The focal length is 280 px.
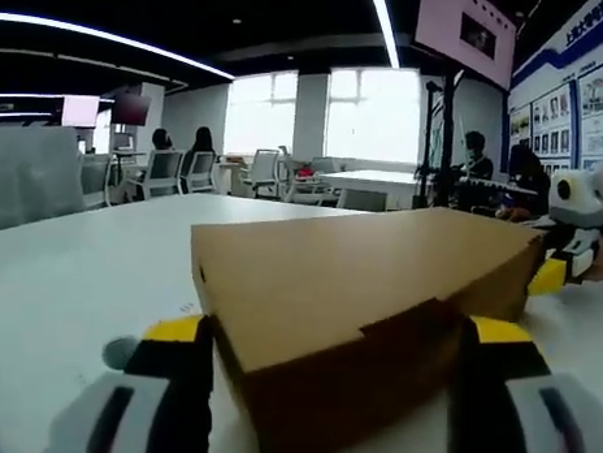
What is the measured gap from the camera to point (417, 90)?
13.591ft

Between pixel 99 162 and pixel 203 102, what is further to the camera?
pixel 203 102

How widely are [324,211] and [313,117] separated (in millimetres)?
4653

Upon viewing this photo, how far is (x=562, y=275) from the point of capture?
15.8 centimetres

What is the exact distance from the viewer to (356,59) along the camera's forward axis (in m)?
4.276

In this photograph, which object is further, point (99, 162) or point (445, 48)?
point (99, 162)

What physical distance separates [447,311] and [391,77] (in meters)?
5.220

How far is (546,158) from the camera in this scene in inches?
88.14

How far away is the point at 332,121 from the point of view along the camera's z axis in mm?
4843

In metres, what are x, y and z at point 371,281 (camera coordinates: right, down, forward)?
(0.031, 0.026, 0.122)

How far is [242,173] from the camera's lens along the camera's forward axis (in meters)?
4.520

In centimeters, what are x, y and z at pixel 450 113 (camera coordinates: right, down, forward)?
(54.7, -41.2, 84.4)

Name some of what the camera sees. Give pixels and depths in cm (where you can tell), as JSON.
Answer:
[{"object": "shoe box", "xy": [351, 302], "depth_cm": 10.5}, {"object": "broad white table", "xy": [39, 289]}]

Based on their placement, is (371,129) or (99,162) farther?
(371,129)

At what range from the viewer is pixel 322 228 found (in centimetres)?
20.6

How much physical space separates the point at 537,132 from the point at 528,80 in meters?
0.854

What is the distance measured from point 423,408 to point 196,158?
349.4 cm

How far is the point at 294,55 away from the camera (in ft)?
14.411
